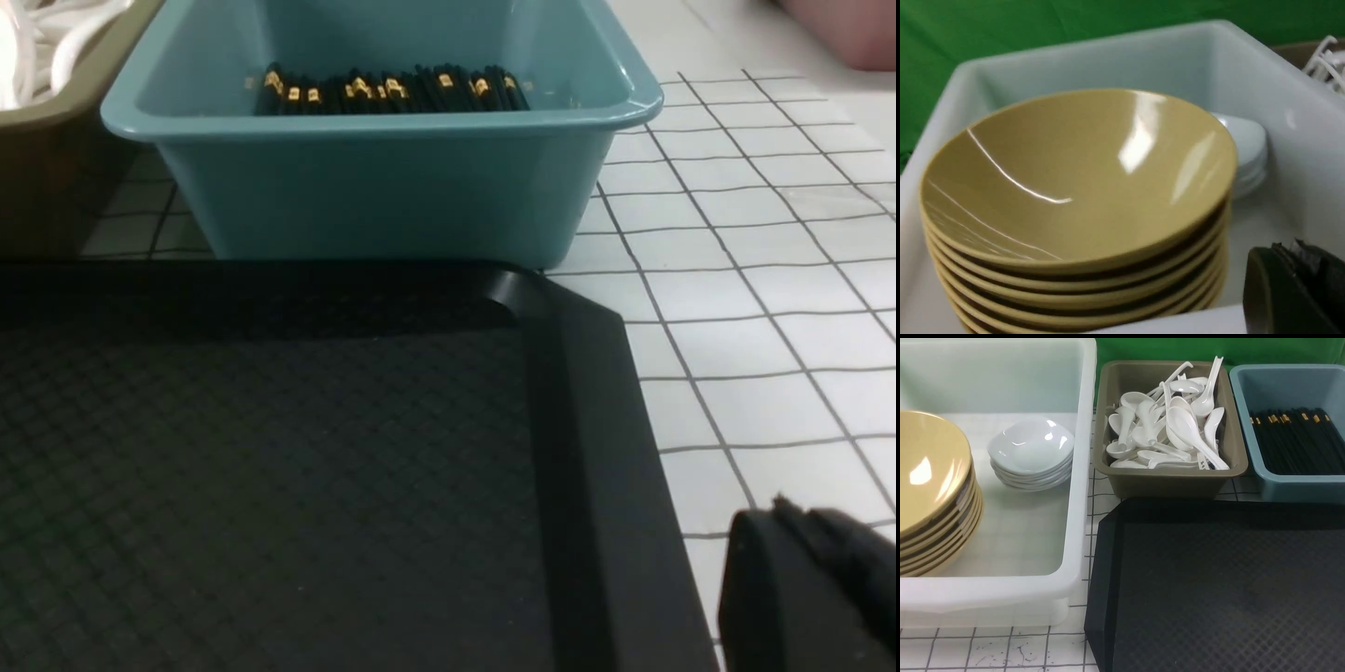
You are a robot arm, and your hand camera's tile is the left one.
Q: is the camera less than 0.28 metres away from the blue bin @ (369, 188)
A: No.
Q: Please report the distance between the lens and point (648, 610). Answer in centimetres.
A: 22.9 centimetres.
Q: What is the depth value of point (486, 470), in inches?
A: 12.0 inches.
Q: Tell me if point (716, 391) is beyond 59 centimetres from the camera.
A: No.
